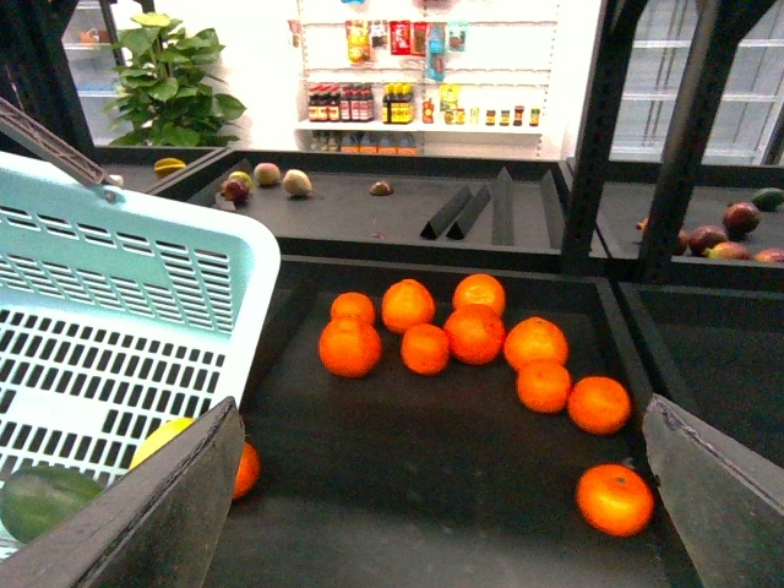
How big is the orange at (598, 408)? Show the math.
Real size ≈ 7.9 cm
Opposite edges: (587, 431), (612, 380)
Apparent size = √((612 − 587)² + (431 − 380)²) = 57 px
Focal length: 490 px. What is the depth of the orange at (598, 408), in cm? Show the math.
Distance from the camera = focal length × real size ÷ apparent size = 490 × 7.9 ÷ 57 = 67.9 cm
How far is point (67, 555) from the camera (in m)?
0.06
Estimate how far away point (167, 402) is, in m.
0.47
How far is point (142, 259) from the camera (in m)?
0.39
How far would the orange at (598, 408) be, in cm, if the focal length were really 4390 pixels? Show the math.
Distance from the camera = focal length × real size ÷ apparent size = 4390 × 7.9 ÷ 57 = 608.4 cm
